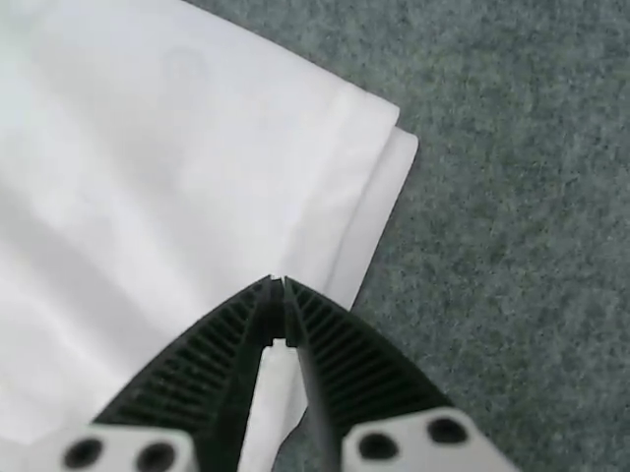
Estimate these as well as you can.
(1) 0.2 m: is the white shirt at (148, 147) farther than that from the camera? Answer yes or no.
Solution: no
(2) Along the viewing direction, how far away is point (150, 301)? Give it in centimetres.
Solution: approximately 13.7 cm
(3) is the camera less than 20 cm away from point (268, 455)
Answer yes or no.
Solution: yes
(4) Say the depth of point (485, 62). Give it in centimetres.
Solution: approximately 15.0 cm
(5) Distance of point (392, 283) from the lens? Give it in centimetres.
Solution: approximately 14.9 cm
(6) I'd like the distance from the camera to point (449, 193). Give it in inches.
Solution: approximately 5.9 in
